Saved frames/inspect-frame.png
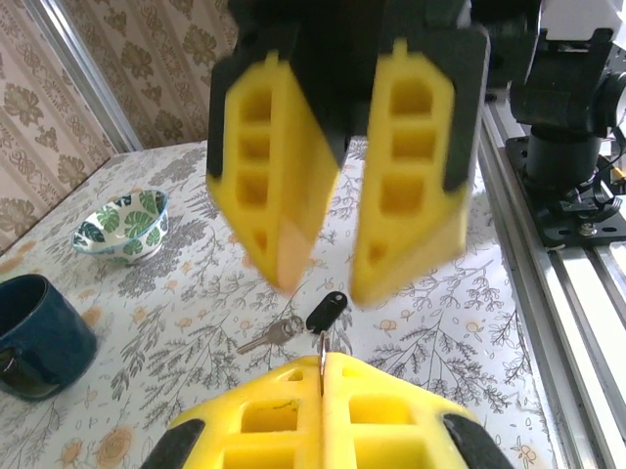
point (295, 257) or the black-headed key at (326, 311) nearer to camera point (295, 257)
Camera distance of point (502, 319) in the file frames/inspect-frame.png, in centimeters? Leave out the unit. 30.4
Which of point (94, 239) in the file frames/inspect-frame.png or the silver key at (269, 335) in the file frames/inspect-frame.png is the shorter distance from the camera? silver key at (269, 335) in the file frames/inspect-frame.png
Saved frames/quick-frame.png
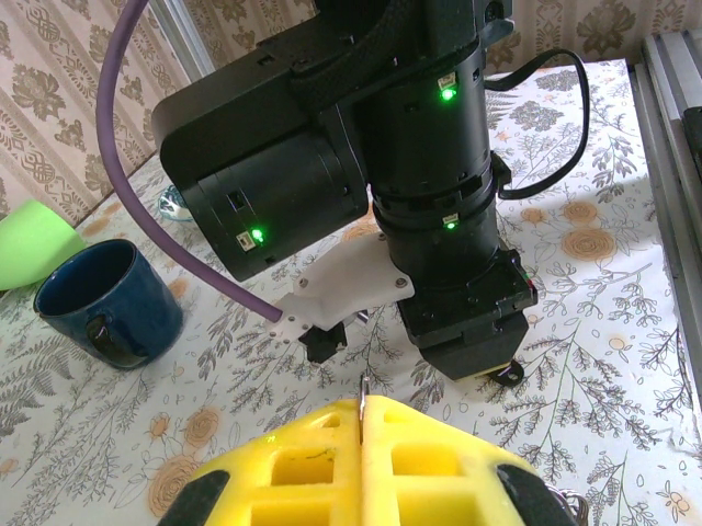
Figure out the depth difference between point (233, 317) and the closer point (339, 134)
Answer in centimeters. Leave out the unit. 24.8
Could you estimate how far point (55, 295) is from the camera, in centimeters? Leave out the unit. 36.1
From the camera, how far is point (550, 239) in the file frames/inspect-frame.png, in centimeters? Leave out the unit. 34.6
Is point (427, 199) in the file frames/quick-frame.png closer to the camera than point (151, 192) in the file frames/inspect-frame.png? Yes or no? yes
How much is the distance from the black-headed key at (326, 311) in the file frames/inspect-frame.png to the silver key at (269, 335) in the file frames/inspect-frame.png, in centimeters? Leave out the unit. 5.6
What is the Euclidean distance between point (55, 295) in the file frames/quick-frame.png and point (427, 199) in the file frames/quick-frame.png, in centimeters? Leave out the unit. 34.4
